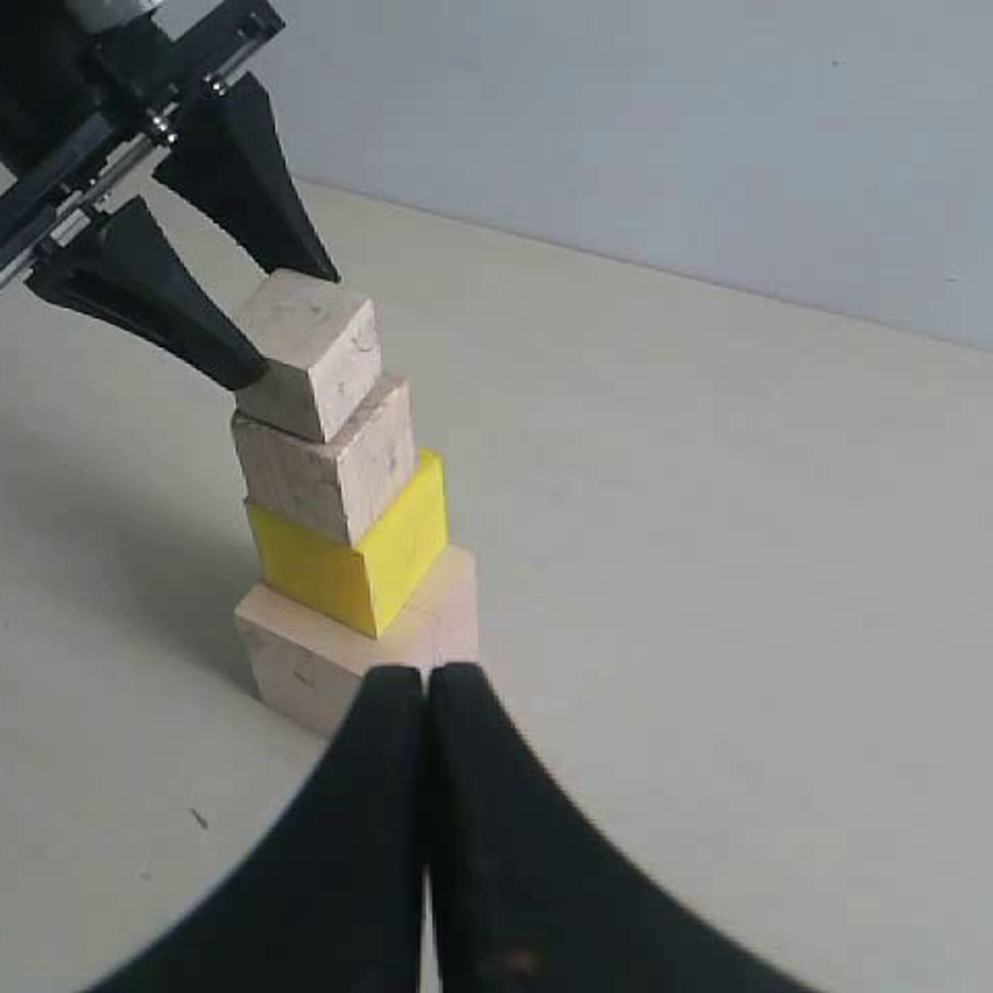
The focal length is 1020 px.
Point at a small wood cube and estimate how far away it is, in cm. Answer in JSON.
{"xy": [313, 325], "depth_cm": 34.9}
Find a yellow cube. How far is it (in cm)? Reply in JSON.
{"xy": [363, 584], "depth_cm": 41.2}
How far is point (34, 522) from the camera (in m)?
0.624
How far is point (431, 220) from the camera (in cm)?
81.8
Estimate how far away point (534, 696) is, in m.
0.505
